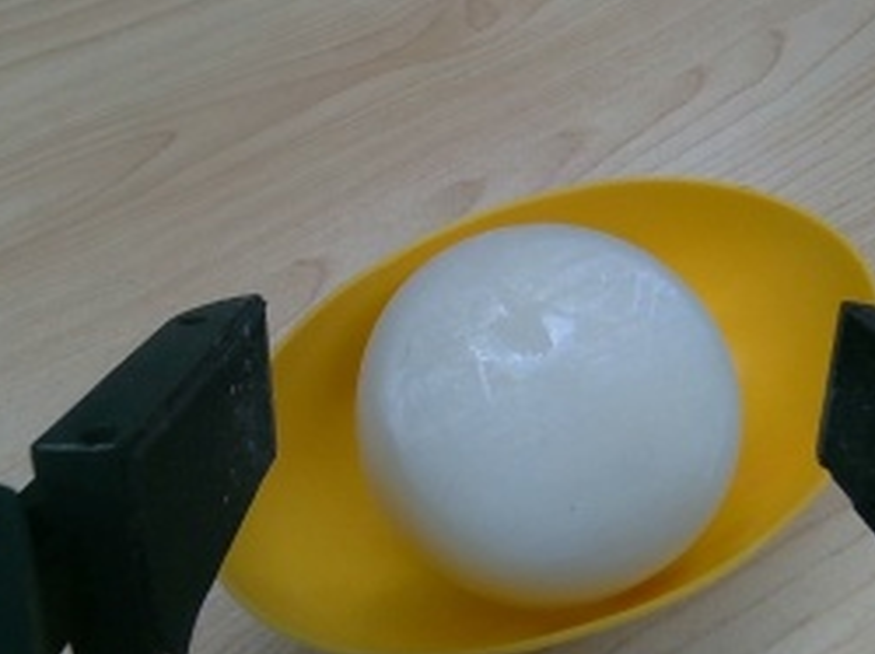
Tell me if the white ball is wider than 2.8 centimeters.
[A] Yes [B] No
[A] Yes
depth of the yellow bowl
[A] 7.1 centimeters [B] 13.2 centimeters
[B] 13.2 centimeters
